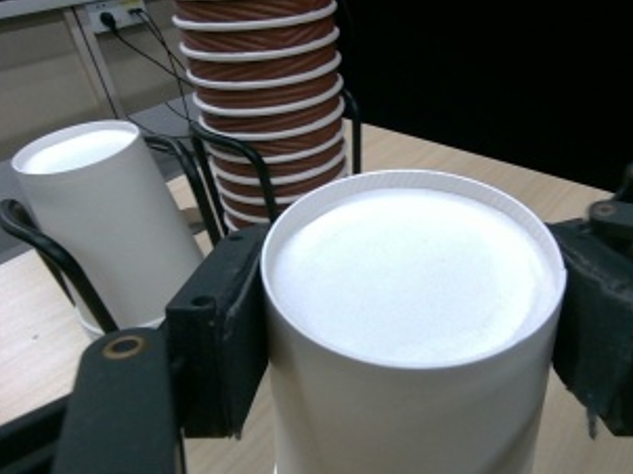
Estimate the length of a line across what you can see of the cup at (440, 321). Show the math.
Physical span ≈ 4.9 cm
Endpoints: (269, 321), (556, 321)
Span in pixels = 556 − 269 = 287 px
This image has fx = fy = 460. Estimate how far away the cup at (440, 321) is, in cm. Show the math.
Depth = focal length × physical span ÷ span in pixels = 460 × 4.9 ÷ 287 = 7.9 cm
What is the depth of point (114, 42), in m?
1.400
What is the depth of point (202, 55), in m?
0.228
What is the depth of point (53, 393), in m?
0.274
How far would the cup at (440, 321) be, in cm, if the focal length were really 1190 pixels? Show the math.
Depth = focal length × physical span ÷ span in pixels = 1190 × 4.9 ÷ 287 = 20.3 cm
